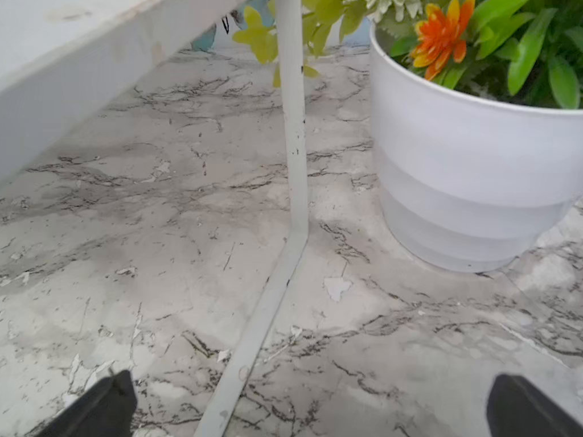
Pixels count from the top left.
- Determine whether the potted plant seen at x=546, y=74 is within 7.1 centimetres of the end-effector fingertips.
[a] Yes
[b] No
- b
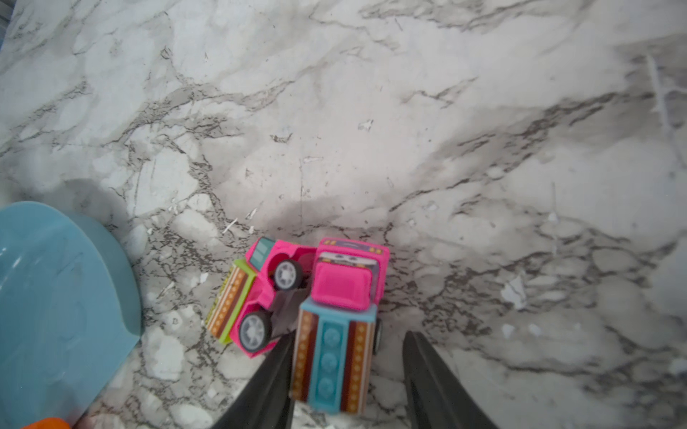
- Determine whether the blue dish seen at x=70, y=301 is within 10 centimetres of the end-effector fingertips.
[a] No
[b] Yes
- a
